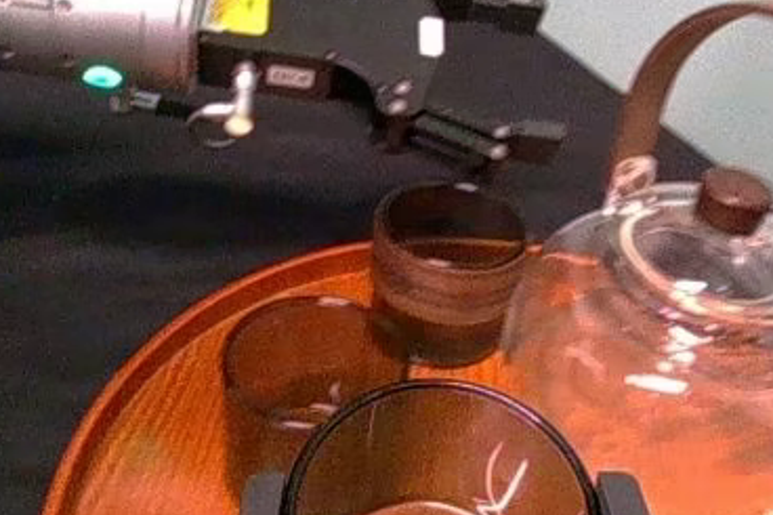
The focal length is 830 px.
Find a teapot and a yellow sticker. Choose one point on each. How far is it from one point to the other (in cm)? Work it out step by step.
Teapot: pixel (681, 333), depth ≈ 29.3 cm
Yellow sticker: pixel (242, 9), depth ≈ 34.4 cm
Difference across the image ≈ 21.1 cm
Depth difference = 34.4 - 29.3 = 5.1 cm
Straight-line distance = sqrt(difference across the image^2 + depth difference^2) = sqrt(21.1^2 + 5.1^2) = 21.7 cm
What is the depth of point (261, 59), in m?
0.339
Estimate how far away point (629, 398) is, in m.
0.300
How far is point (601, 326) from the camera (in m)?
0.310
